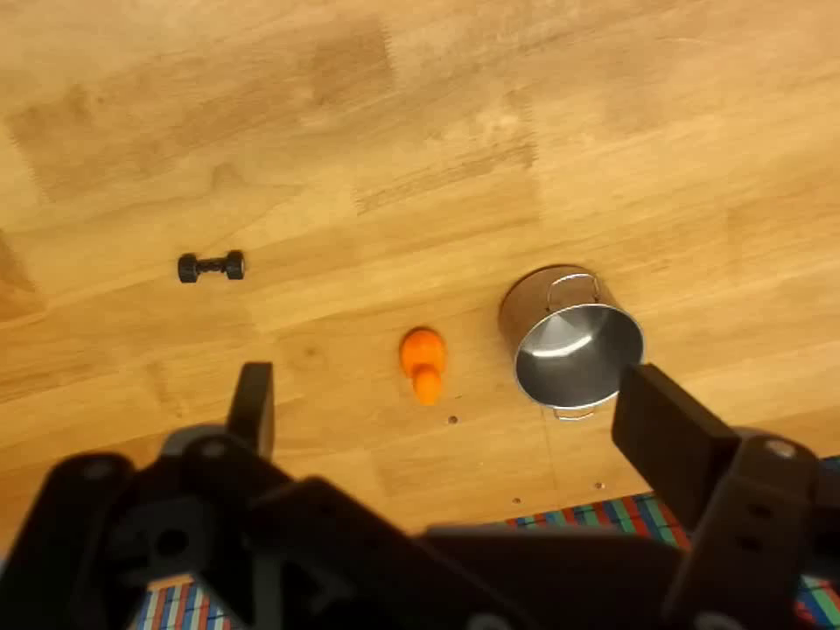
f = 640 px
Hey, how wide's the duck at (422,358)?
A) 15.6 cm
B) 9.7 cm
C) 3.8 cm
D) 6.1 cm
C)
Range to the duck at (422,358)?
A) 24.1 cm
B) 52.1 cm
B)
How long is the duck at (422,358) from one end to the other?
A) 29.4 cm
B) 6.4 cm
C) 13.7 cm
B)
